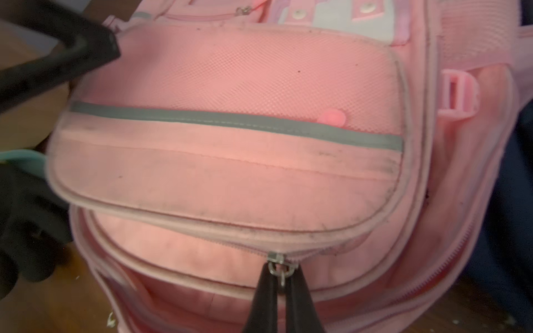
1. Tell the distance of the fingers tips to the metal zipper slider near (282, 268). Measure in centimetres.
~1.6 cm
